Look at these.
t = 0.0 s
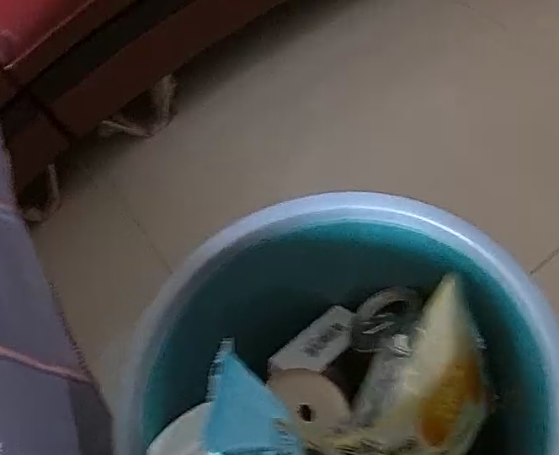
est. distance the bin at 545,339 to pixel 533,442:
2.1 inches
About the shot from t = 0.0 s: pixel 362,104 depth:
35.1 inches
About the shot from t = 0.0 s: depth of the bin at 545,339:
8.5 inches
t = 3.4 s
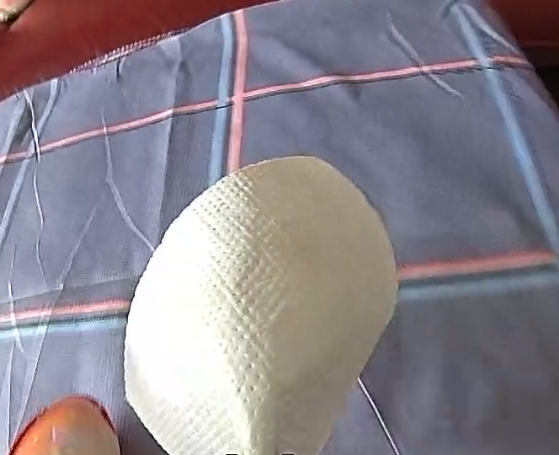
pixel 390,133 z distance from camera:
11.3 inches
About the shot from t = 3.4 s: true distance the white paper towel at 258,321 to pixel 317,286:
0.8 inches
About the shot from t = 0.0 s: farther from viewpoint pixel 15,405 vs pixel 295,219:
pixel 295,219
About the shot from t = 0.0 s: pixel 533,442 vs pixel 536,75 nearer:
pixel 533,442
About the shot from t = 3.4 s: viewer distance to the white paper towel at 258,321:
4.7 inches
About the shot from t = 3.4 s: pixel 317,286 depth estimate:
5.2 inches
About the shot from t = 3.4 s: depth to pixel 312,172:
6.6 inches
